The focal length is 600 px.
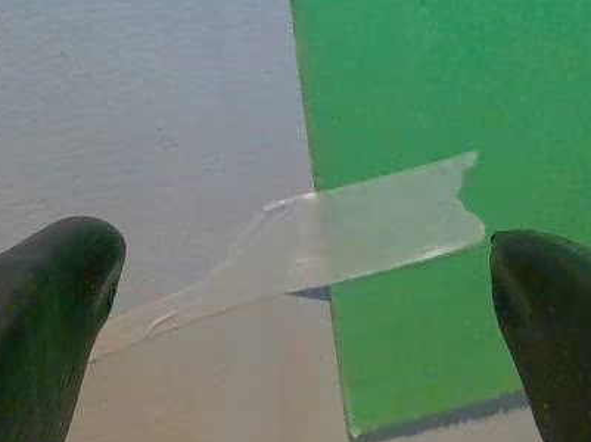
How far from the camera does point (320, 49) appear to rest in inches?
9.12

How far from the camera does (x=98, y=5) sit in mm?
212

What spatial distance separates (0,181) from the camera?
23.1 centimetres

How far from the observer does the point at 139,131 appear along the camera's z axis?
0.766ft

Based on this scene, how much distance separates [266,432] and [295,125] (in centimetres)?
15.9

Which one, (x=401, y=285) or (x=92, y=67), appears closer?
(x=92, y=67)

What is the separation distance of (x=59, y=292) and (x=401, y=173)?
7.92 inches

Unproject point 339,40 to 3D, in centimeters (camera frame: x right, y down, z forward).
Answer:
(1.7, -7.0, 23.1)

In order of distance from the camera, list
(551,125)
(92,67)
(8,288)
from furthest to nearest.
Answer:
(551,125)
(92,67)
(8,288)

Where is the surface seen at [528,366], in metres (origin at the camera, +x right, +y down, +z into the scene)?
(0.035, 0.022, 0.093)

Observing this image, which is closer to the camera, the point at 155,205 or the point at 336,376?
the point at 155,205

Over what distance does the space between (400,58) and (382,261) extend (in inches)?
3.59

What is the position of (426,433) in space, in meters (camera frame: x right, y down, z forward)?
(0.068, 0.111, 0.324)

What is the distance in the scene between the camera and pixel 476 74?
0.247 m

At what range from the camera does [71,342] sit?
82 mm

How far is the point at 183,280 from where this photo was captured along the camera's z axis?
26.7cm

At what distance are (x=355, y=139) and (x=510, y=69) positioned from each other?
0.226 feet

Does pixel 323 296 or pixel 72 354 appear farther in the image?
pixel 323 296

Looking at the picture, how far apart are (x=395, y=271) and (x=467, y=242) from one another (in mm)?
35

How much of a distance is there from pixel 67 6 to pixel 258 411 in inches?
8.10

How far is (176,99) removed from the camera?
0.759ft

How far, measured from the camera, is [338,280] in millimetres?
278

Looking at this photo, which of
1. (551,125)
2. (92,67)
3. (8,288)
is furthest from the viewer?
(551,125)
